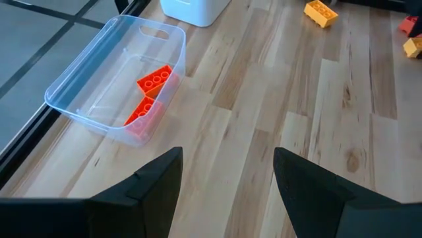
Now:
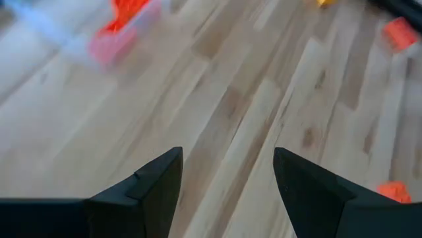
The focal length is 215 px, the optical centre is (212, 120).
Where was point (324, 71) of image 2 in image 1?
[347, 87]
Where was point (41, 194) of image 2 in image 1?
out of view
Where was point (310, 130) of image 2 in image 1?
[351, 151]
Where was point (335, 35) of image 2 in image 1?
[347, 49]
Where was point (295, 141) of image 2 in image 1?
[338, 165]
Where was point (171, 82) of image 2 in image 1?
[201, 139]
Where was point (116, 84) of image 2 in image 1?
[154, 153]
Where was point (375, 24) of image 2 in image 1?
[387, 26]
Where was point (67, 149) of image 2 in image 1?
hidden
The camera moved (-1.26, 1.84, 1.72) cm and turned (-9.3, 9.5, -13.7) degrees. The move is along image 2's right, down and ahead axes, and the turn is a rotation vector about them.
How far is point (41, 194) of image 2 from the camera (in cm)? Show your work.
In image 1: out of view, so can't triangulate
Depth by eye ~ 22.9 cm
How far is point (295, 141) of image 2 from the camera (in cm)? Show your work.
In image 1: (338, 165)
Lens distortion: small
Corrected for the turn = (338, 165) rotated by (9.3, -9.5, 13.7) degrees = (283, 149)
Disparity in x = 283 - 295 = -12 px
Pixels from centre = 283 - 212 = 71 px
Depth = (focal length * move right - pixels from centre * move ahead) / disparity = (215 * (-1.26) - 71 * 1.72) / (-12) = (-270.9 - 122.12) / (-12) = -393.02 / (-12) = 32.8 cm
